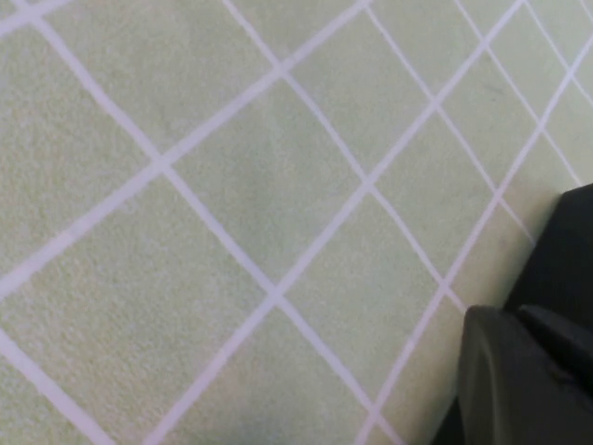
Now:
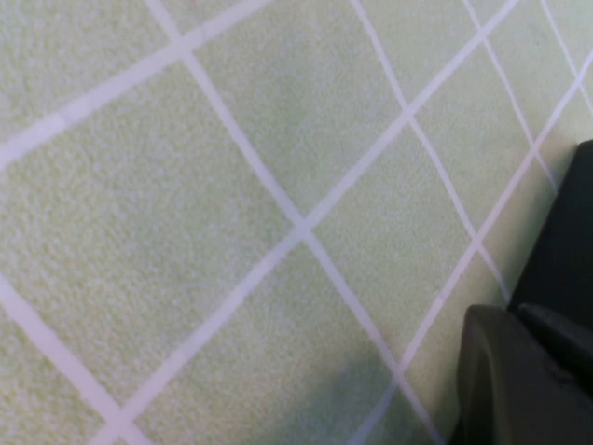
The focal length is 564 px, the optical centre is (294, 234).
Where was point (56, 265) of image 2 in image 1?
[71, 348]
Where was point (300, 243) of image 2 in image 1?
[274, 307]
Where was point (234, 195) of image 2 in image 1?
[213, 274]
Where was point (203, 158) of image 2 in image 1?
[185, 248]
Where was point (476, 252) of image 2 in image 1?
[445, 296]
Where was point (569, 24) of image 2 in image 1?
[526, 77]
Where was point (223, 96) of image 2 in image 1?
[199, 196]
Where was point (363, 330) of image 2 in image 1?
[338, 376]
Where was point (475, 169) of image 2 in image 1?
[437, 222]
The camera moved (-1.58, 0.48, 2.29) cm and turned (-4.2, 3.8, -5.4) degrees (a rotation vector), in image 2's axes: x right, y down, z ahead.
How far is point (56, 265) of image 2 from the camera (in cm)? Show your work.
In image 1: (71, 348)
Lens distortion: small
Corrected for the turn = (71, 348) rotated by (4.2, -3.8, 5.4) degrees = (21, 285)
Shift in x = 21 - 56 = -35 px
Pixels from centre = 21 - 294 = -273 px
Depth = (focal length * move right - pixels from centre * move ahead) / shift = (564 * (-1.58) - (-273) * 2.29) / (-35) = (-891.12 - (-625.17)) / (-35) = -265.95 / (-35) = 7.6 cm
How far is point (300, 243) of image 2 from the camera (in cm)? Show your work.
In image 1: (274, 307)
Lens distortion: small
Corrected for the turn = (274, 307) rotated by (4.2, -3.8, 5.4) degrees = (232, 262)
Shift in x = 232 - 300 = -68 px
Pixels from centre = 232 - 294 = -62 px
Depth = (focal length * move right - pixels from centre * move ahead) / shift = (564 * (-1.58) - (-62) * 2.29) / (-68) = (-891.12 - (-141.98)) / (-68) = -749.14 / (-68) = 11.0 cm
